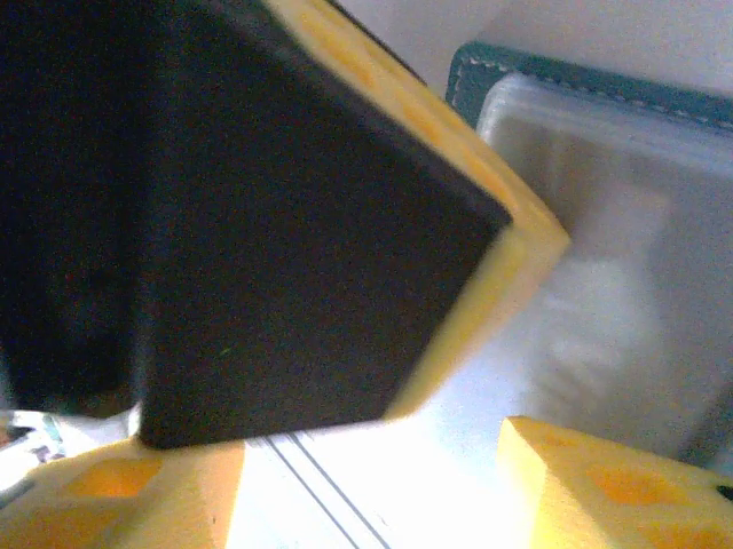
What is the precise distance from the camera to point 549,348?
9.0 cm

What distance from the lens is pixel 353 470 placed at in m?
0.192

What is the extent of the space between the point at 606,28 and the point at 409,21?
0.132ft

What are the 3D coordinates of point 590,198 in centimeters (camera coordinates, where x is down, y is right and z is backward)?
(-1.3, 3.7, -7.4)

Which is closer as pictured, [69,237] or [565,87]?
[69,237]

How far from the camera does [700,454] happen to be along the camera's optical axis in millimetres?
76

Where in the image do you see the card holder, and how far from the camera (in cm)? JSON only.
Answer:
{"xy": [596, 275], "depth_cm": 7.8}

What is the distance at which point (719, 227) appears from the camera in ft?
0.210

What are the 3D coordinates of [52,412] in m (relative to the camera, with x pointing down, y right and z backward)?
(0.019, -0.043, -0.061)

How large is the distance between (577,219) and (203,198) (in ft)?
0.209

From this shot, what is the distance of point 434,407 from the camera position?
0.130 m

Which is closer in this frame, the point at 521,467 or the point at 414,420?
the point at 521,467

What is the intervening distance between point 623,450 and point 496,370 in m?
0.033

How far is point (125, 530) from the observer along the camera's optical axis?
0.176 feet

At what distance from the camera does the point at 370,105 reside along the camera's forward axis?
3.5 cm

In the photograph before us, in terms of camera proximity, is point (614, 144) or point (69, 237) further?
point (614, 144)

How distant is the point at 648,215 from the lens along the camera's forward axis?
6.9 cm

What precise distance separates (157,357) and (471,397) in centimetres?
8.6
